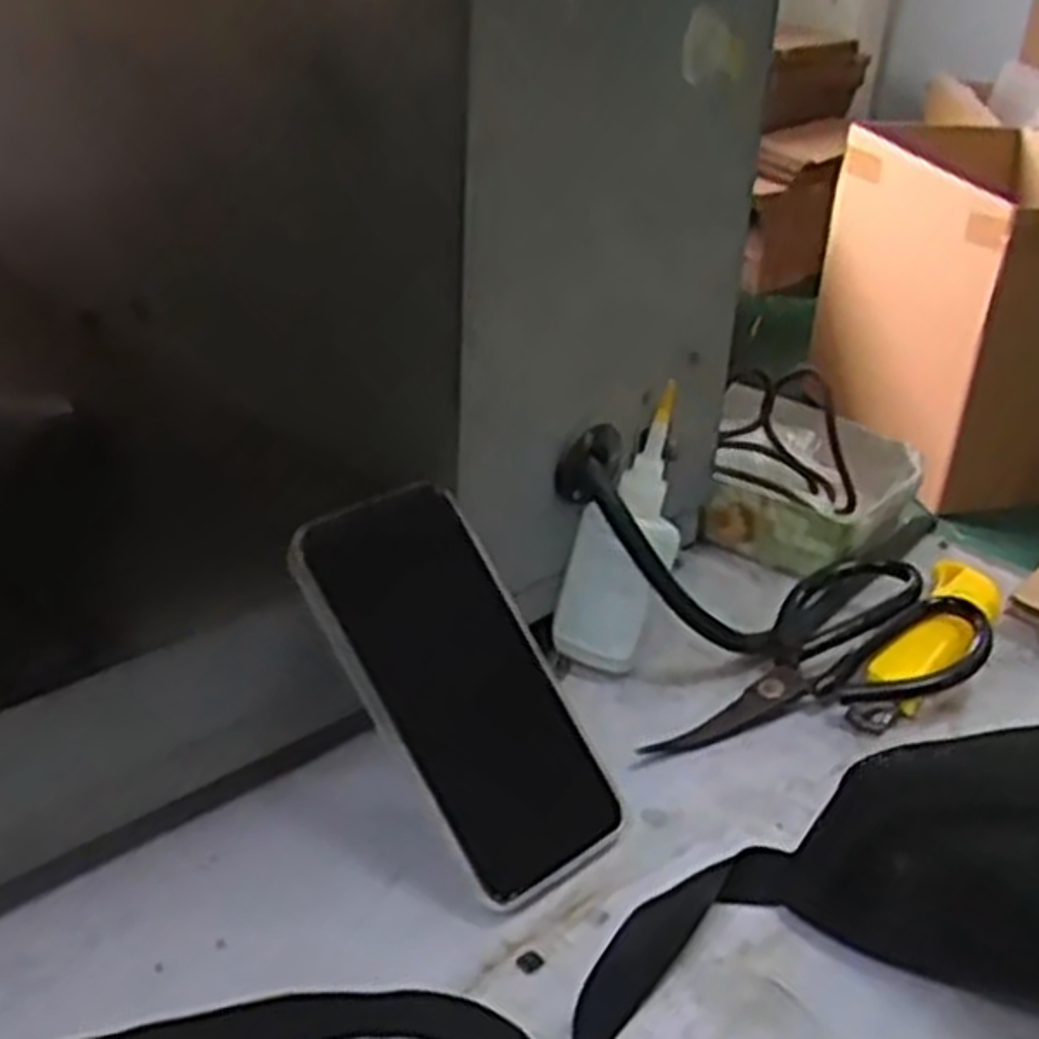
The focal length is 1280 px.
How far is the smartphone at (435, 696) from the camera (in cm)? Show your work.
Opposite edges: (353, 505), (566, 878)
Physical span across the view: about 16.5 cm
Apparent span = sqrt((566 - 353)^2 + (878 - 505)^2) = 430 px
Depth = focal length * physical span / apparent span = 1280 * 16.5 / 430 = 49.1 cm
